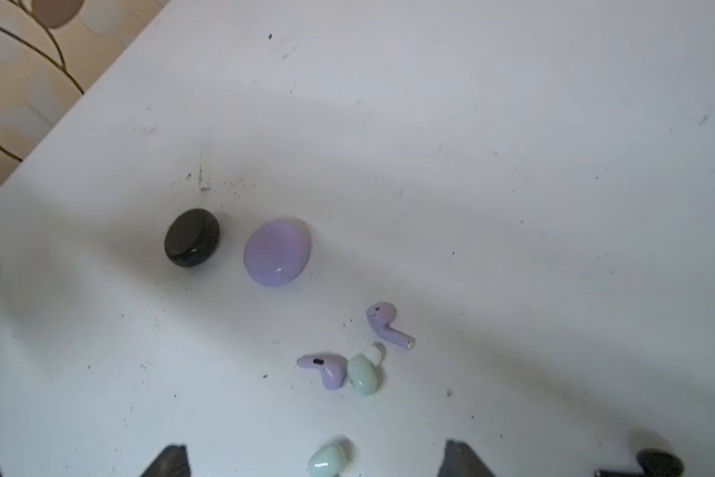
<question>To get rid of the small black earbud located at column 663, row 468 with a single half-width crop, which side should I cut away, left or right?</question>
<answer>right</answer>
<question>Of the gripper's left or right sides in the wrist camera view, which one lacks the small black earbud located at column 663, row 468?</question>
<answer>left</answer>
